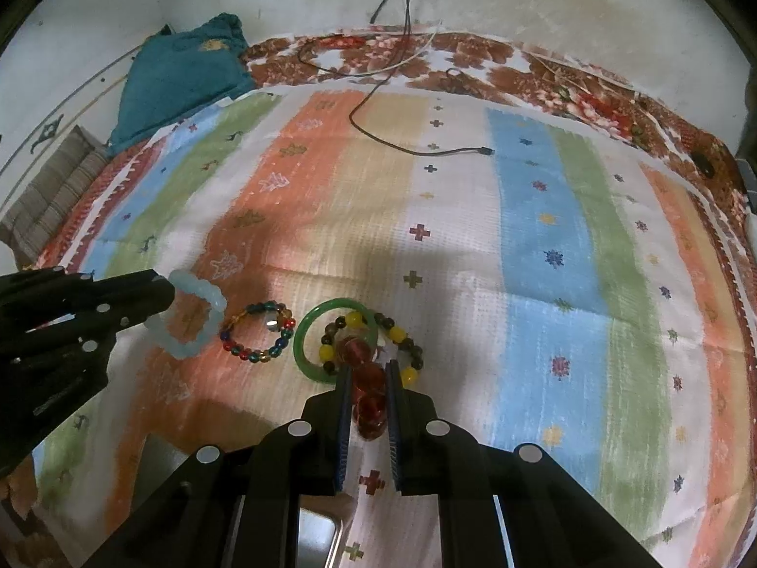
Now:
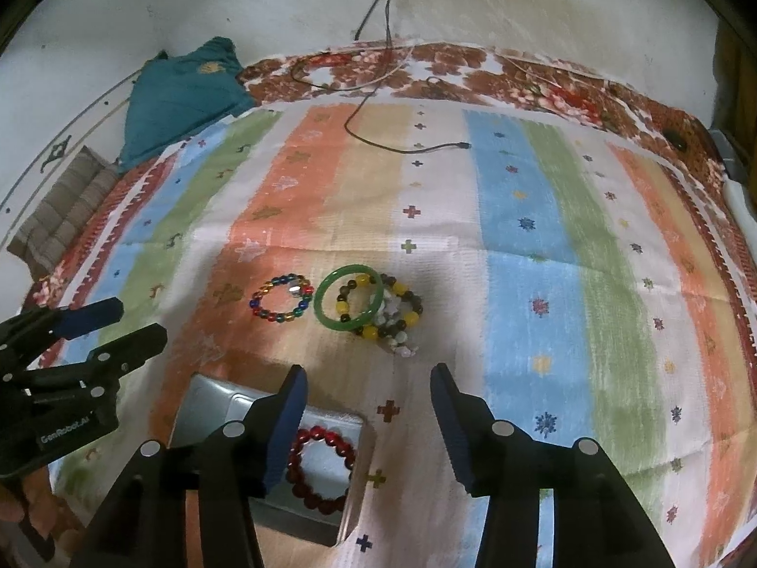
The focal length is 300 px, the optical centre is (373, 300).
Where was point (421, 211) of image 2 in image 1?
[431, 232]
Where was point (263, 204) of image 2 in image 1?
[246, 207]
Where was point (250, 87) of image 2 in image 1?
[252, 67]
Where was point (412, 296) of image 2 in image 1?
[411, 345]
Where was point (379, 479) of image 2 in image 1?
[356, 553]
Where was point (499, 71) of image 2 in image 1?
[526, 69]
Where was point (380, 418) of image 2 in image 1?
[363, 489]
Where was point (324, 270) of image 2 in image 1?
[308, 301]
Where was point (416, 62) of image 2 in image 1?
[436, 51]
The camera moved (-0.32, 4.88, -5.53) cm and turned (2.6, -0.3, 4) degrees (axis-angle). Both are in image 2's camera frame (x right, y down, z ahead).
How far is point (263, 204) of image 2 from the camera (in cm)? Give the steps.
Same point in image 1: (246, 207)
Lens distortion: too large to triangulate
Estimated depth ≈ 38.0 cm
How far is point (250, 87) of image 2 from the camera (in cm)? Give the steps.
Same point in image 1: (252, 67)
Lens distortion: too large to triangulate
Estimated depth ≈ 63.8 cm
